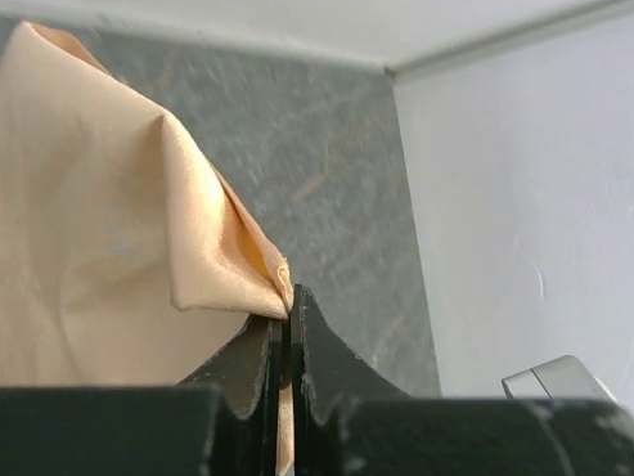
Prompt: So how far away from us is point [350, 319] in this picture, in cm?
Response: It's roughly 65.3 centimetres from the lens.

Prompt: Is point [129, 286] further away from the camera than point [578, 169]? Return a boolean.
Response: false

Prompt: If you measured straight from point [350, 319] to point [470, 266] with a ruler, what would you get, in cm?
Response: About 25.5 centimetres, straight-line.

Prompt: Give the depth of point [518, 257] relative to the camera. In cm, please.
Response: Roughly 76.3 centimetres from the viewpoint.

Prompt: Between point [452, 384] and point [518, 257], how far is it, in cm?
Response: 24.2 centimetres or so.

